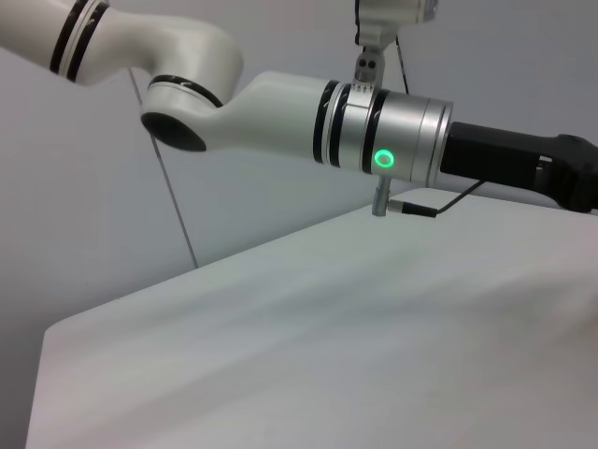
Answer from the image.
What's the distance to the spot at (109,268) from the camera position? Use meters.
0.813 m
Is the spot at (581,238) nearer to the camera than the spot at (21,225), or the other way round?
The spot at (581,238)
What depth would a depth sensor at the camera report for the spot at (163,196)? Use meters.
0.826 m
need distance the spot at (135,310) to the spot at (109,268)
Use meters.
0.112 m
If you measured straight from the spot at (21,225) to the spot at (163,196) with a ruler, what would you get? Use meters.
0.190 m
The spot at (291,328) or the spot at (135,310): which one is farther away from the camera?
The spot at (135,310)
